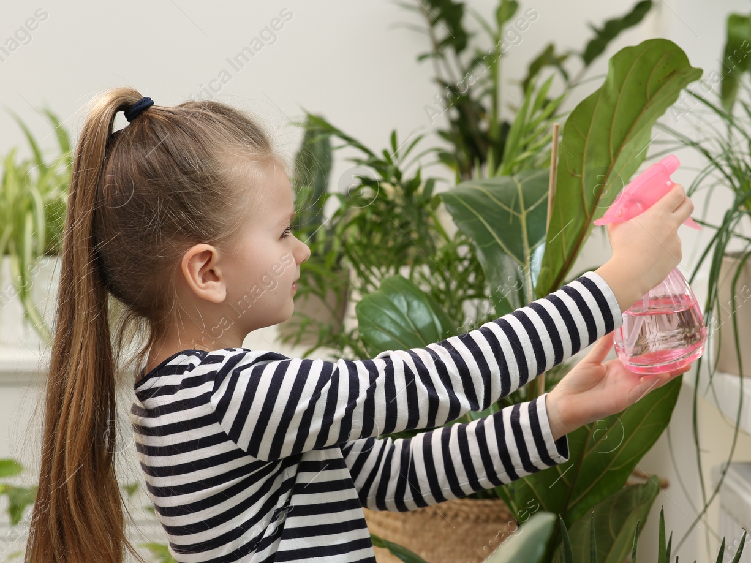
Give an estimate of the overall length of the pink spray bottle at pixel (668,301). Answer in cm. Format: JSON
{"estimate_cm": 16.3}
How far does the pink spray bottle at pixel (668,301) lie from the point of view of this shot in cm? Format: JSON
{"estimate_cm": 93.0}
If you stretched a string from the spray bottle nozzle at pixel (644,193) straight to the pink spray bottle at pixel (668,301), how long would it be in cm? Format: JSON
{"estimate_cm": 9.7}
